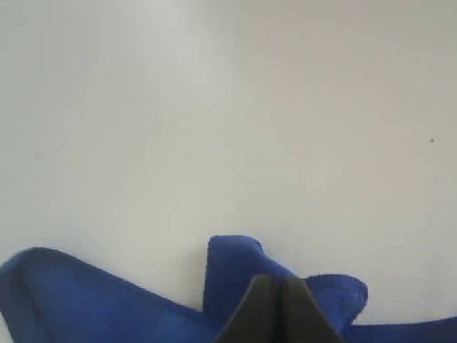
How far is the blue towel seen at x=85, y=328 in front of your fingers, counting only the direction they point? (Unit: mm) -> 123 mm
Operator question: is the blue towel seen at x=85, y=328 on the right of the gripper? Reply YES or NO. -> NO
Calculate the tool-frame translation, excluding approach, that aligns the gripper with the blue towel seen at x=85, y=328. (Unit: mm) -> 115 mm left, 99 mm down
